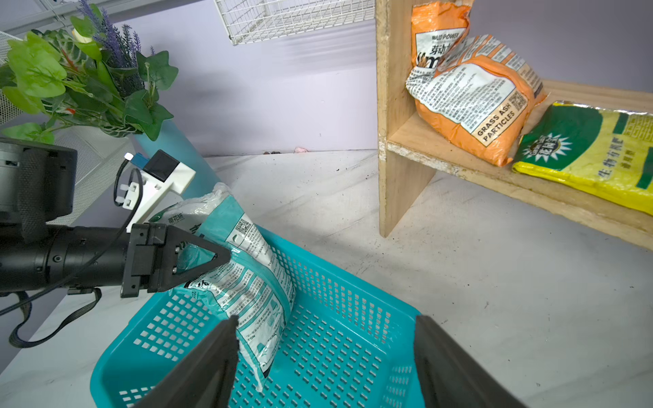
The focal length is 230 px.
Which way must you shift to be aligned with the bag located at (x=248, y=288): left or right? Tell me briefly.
The bag located at (x=248, y=288)? left.
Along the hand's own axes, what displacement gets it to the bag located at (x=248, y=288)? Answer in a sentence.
Using the gripper's own axes, the move from the fingertips to the bag located at (x=248, y=288) is 3.7 inches to the left, 5.2 inches down and 5.8 inches forward.
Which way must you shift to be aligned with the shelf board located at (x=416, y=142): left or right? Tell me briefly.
The shelf board? right.
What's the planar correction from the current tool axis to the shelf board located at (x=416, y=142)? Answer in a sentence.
The gripper should go 4.3 inches to the right and 0.9 inches up.
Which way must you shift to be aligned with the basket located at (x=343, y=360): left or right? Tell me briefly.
The basket located at (x=343, y=360)? right.
